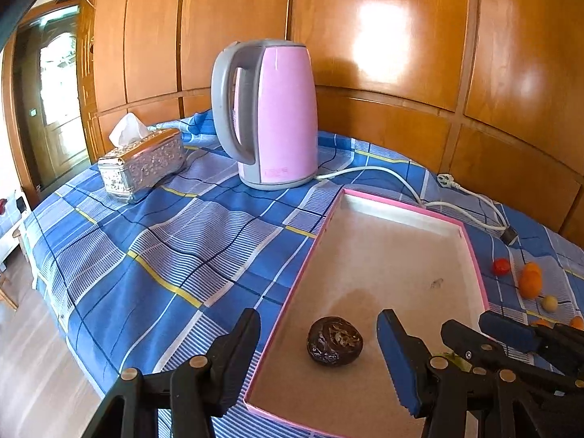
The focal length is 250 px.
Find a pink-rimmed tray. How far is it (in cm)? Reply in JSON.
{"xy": [315, 251], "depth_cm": 25.1}
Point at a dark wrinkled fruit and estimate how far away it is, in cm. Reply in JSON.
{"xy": [335, 346], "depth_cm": 17.0}
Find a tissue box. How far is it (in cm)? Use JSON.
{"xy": [142, 162], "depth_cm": 35.3}
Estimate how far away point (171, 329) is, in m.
0.19
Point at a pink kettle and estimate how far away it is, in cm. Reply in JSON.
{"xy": [271, 116], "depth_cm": 31.5}
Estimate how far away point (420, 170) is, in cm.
46.2
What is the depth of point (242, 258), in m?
0.27
